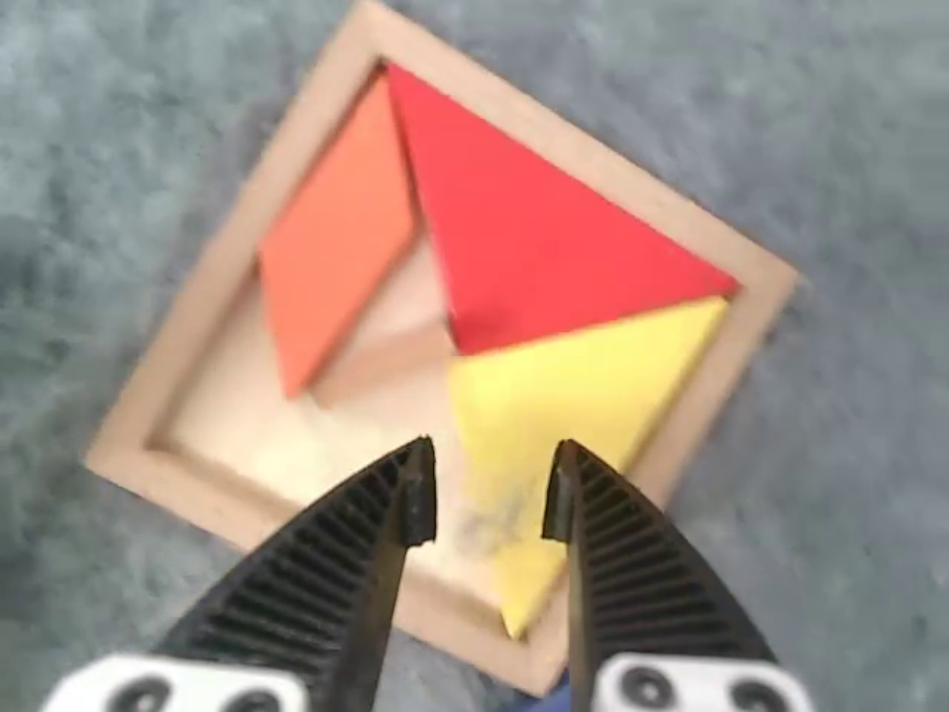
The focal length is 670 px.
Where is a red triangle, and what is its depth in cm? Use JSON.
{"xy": [544, 258], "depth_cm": 15.8}
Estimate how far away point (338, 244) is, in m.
0.15
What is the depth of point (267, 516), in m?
0.16
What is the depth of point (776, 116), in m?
0.17
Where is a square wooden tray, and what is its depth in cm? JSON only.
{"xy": [137, 451], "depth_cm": 15.7}
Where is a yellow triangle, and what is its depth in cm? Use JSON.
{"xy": [595, 386], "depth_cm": 16.0}
